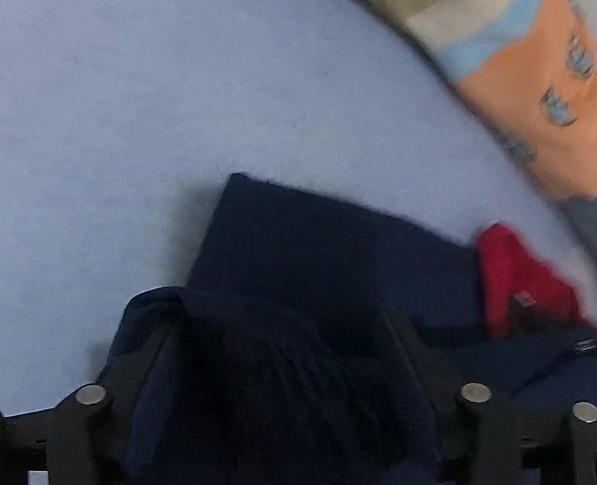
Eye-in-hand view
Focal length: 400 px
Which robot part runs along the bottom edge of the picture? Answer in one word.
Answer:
Gripper
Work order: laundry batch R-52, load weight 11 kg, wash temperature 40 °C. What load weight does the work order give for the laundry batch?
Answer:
The load weight is 11 kg.
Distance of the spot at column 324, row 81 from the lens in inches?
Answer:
Approx. 9.2 in.
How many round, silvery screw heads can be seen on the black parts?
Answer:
Three screw heads
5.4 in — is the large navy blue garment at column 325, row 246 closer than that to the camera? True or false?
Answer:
False.
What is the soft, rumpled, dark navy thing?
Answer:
It is a piece of cloth that looks like a garment.
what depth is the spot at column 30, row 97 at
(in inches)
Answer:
Approx. 5.5 in.
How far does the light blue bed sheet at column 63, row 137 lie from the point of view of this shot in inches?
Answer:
Approx. 5.7 in.
